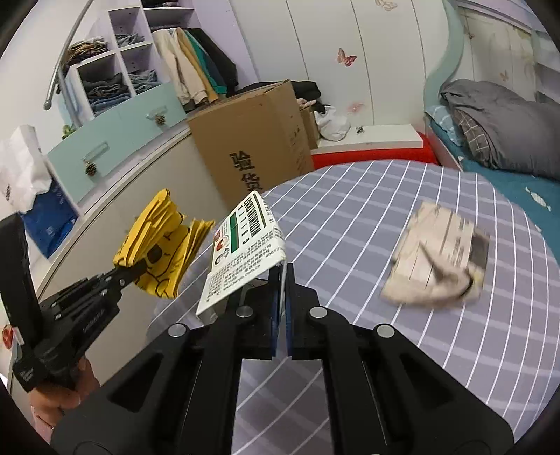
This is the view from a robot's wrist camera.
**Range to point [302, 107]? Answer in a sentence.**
The depth is 1.088m.

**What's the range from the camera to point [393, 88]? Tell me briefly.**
About 1.079m from the camera.

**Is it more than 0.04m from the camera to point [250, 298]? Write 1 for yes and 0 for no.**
1

